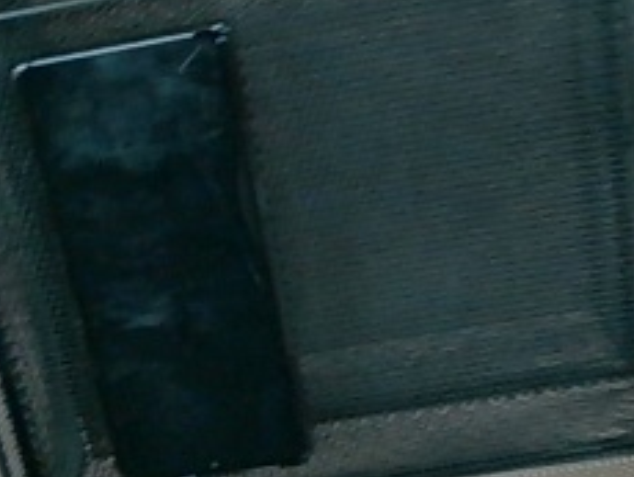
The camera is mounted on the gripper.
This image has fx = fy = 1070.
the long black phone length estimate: 15 cm
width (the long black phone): 7 cm
